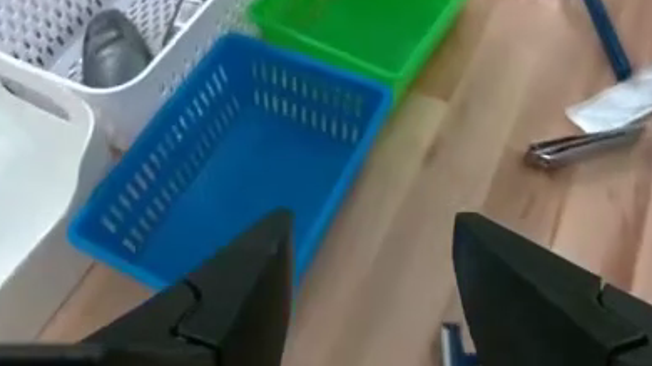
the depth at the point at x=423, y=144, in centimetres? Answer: 34.7
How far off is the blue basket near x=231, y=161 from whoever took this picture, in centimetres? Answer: 34.2
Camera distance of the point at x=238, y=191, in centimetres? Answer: 33.1
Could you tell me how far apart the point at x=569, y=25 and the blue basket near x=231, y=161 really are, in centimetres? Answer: 26.6
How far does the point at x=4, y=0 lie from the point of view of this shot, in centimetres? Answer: 33.5
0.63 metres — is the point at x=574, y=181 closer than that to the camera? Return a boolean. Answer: True
